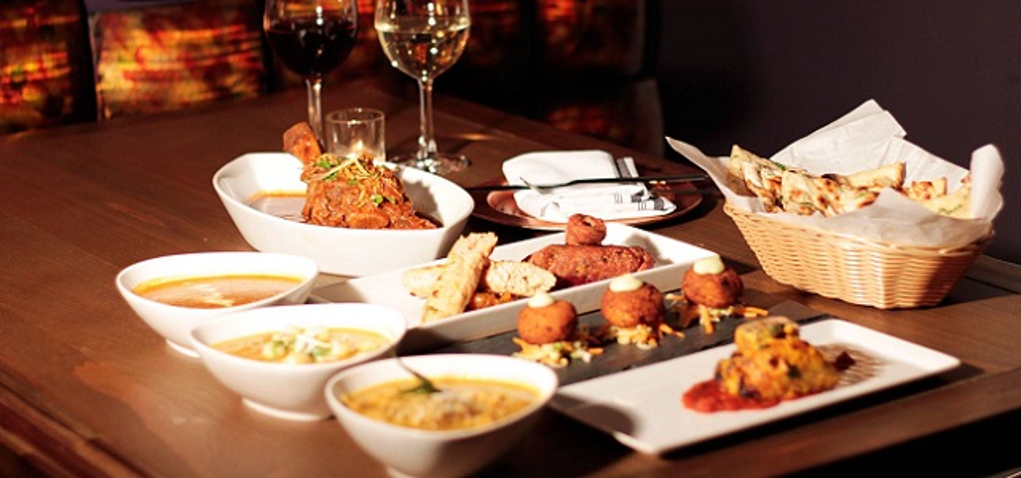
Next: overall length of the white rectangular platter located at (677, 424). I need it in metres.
0.281
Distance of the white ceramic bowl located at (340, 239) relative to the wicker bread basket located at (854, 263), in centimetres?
41.6
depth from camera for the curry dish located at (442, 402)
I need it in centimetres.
151.1
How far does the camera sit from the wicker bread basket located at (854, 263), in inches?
70.8
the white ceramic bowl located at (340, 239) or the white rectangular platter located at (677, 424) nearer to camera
white rectangular platter
